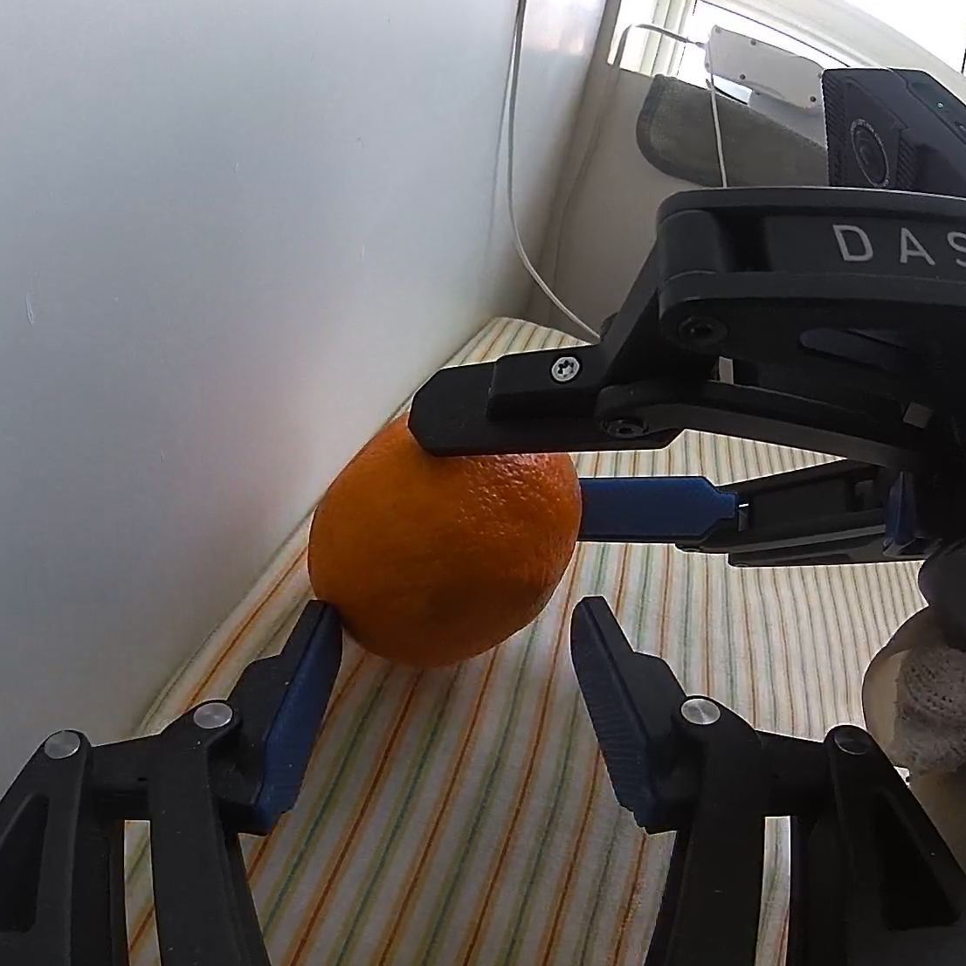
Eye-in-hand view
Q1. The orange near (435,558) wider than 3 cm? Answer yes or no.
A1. yes

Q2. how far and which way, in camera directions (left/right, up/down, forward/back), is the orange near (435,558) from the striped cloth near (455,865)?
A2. 0.4 cm to the left, 7.3 cm up, 0.5 cm forward

